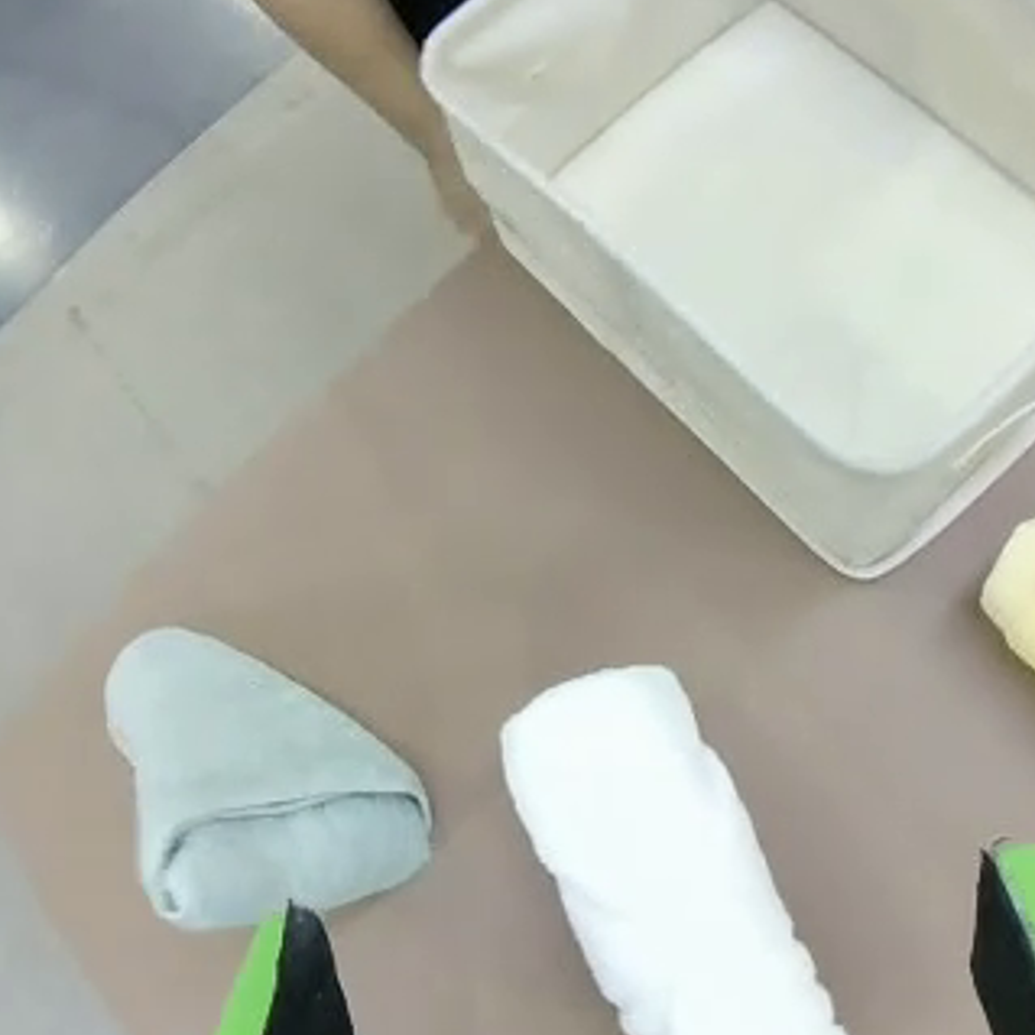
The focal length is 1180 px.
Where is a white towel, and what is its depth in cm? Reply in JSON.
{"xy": [637, 819], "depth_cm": 45.4}
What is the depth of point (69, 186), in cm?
184.5
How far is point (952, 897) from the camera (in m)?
0.488
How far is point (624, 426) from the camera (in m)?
0.569
